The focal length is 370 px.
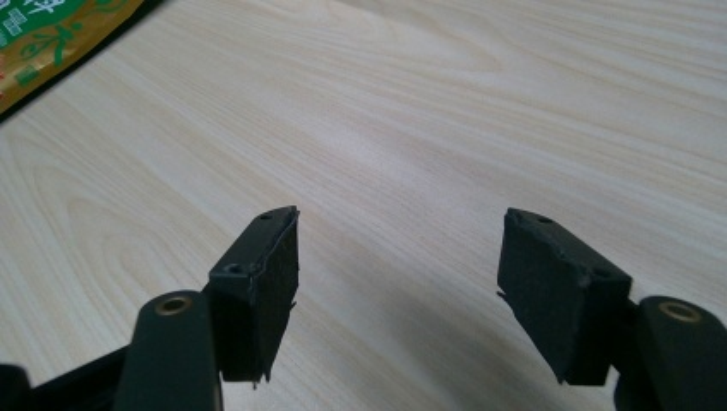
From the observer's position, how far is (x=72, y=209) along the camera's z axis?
0.620 ft

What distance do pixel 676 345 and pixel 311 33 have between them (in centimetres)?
21.0

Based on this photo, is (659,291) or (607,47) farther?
(607,47)

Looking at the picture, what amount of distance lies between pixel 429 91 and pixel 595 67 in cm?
7.1

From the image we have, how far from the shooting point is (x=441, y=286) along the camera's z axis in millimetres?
131

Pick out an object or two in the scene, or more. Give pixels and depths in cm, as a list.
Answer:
- packet [52, 40]: 25.4 cm

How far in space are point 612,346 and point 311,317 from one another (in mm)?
95

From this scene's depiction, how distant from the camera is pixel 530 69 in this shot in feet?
0.545

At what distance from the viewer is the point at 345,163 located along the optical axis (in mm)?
164

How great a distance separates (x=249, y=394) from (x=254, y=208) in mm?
74

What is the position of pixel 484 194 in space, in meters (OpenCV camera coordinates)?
(0.047, -0.004, 0.144)

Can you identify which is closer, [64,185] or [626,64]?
[626,64]

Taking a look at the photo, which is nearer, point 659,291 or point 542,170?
point 659,291

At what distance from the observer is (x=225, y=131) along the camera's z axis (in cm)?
19.0

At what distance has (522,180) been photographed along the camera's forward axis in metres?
0.143

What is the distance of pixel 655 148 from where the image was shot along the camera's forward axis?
0.138 m

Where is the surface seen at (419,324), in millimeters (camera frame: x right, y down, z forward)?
(19, 41, 127)

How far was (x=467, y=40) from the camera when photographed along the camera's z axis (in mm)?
183
